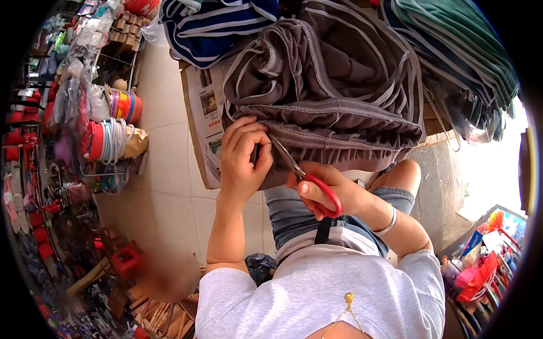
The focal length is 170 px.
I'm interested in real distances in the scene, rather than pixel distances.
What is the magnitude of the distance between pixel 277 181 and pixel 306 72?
0.581ft

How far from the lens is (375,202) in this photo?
8.39 inches

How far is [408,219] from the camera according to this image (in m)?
0.214

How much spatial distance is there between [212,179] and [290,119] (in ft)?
0.580

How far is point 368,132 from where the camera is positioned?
228mm

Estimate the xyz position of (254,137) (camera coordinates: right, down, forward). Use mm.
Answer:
(-16, -45, 226)

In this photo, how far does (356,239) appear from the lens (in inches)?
14.55

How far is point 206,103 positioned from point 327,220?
40.6 centimetres

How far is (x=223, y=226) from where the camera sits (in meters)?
0.286

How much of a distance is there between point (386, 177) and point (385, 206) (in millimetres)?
455

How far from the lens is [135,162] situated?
4.259 ft

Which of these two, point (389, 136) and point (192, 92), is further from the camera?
point (192, 92)

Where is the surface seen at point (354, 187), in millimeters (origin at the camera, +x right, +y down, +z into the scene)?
(119, 22, 216)

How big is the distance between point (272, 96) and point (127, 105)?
1546 mm

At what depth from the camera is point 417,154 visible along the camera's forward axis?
2.692 ft

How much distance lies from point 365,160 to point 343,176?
2.28 inches

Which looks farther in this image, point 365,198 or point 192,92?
point 192,92

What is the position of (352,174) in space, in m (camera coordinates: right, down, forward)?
(0.499, 0.020, 0.923)

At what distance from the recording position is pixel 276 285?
0.214m

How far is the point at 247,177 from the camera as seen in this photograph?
0.788 feet
